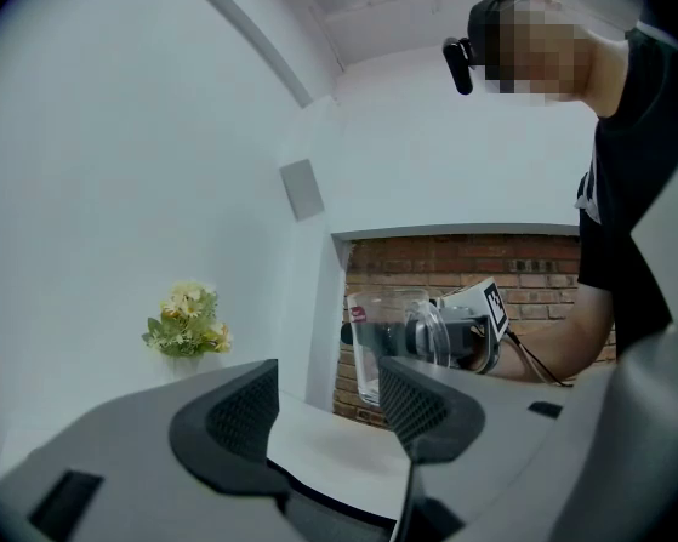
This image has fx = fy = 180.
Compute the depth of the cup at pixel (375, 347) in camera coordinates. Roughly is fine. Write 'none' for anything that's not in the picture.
141 mm
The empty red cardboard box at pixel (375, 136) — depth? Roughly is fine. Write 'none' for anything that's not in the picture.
none
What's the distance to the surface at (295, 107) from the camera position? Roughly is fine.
737 mm
